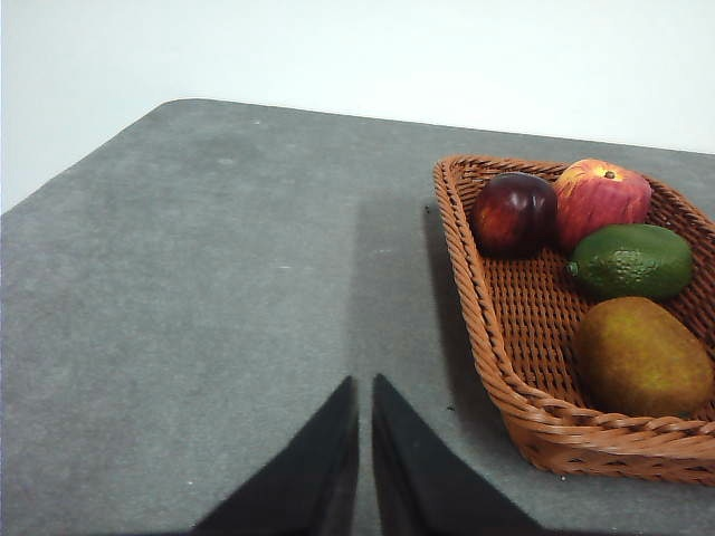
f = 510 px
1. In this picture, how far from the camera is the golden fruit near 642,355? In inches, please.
9.6in
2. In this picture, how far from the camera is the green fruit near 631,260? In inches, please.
12.7in
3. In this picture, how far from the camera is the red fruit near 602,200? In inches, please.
14.1in
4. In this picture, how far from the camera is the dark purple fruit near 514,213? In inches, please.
14.2in
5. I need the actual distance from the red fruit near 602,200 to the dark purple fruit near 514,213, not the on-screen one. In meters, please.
0.062m
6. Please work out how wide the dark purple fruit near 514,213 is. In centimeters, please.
6.0cm
